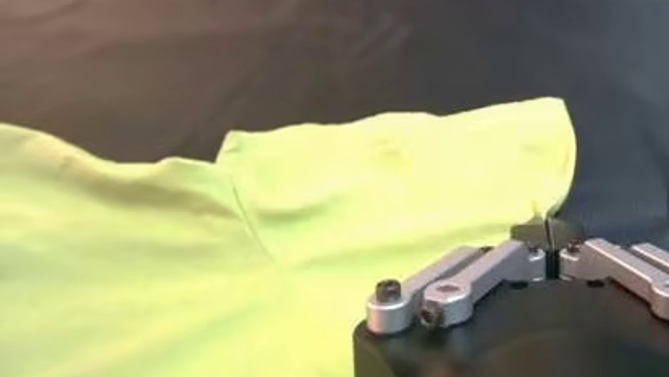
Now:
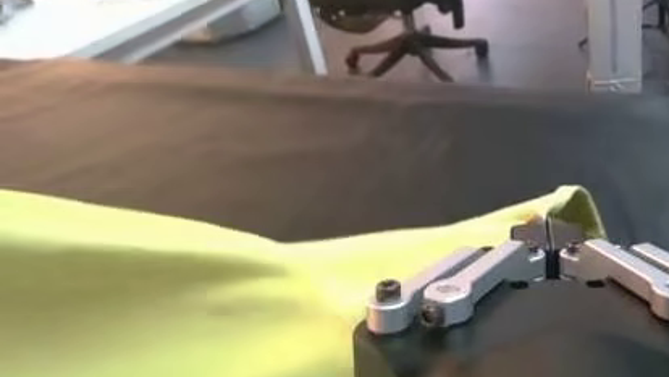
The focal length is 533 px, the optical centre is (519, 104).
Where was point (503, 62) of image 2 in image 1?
out of view
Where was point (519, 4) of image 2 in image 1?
out of view
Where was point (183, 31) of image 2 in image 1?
out of view
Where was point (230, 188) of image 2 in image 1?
[102, 86]
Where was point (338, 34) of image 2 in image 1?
out of view
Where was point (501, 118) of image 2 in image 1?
out of view
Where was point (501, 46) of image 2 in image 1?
out of view
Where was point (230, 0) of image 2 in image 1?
out of view
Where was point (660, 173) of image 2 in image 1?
out of view
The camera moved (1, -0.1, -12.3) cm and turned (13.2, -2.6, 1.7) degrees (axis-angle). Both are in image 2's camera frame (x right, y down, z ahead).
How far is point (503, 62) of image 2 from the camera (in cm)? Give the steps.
In image 1: out of view, so can't triangulate
Estimated depth ≈ 235.9 cm
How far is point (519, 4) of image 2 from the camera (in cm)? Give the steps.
In image 1: out of view, so can't triangulate
Estimated depth ≈ 292.6 cm
